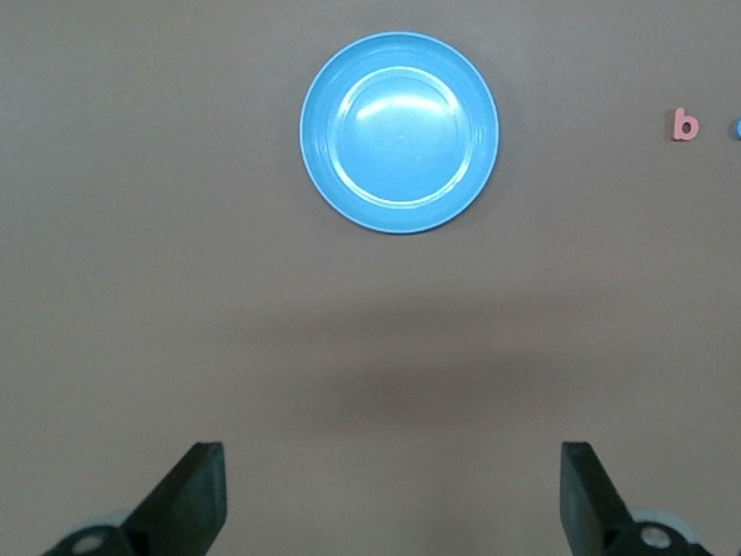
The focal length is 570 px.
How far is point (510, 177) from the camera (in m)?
0.597
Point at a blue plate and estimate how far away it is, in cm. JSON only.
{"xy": [399, 137], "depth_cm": 58.2}
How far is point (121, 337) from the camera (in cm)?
61.4
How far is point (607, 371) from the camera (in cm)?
62.3
